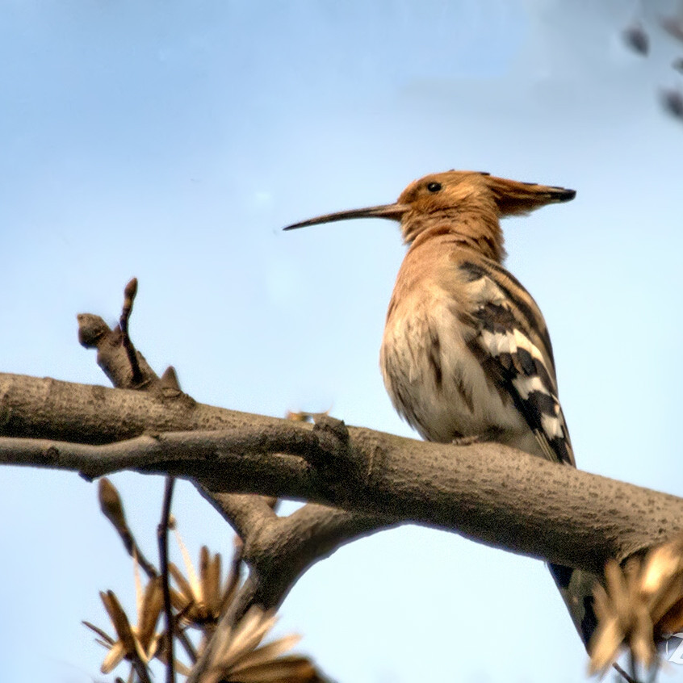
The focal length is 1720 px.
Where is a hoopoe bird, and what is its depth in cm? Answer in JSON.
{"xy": [474, 329], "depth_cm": 72.4}
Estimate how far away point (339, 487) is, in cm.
56.2
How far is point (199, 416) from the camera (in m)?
0.554
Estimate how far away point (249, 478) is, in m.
0.556
